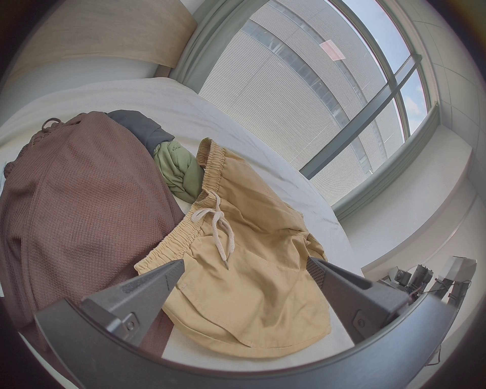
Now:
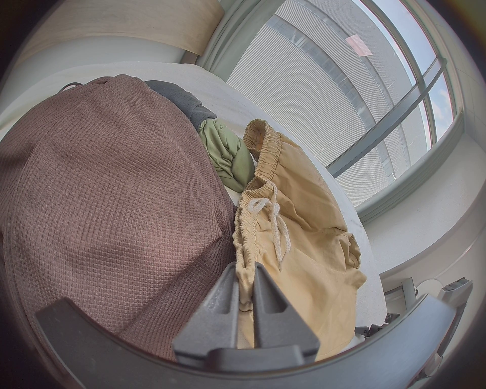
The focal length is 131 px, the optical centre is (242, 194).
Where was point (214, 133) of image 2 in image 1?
[166, 155]
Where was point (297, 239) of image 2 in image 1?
[247, 241]
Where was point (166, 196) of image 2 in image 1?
[121, 212]
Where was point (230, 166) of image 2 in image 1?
[181, 182]
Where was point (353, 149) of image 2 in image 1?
[326, 150]
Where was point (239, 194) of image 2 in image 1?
[191, 204]
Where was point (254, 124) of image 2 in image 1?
[206, 141]
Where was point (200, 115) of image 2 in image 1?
[155, 140]
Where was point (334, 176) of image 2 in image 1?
[308, 177]
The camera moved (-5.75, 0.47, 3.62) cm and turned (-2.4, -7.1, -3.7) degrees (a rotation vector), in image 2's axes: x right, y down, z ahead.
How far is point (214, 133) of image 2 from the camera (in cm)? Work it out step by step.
Same point in image 1: (166, 155)
Lens distortion: too large to triangulate
Depth ≈ 17.4 cm
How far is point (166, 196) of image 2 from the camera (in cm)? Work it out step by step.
Same point in image 1: (121, 212)
Lens distortion: too large to triangulate
Depth ≈ 8.3 cm
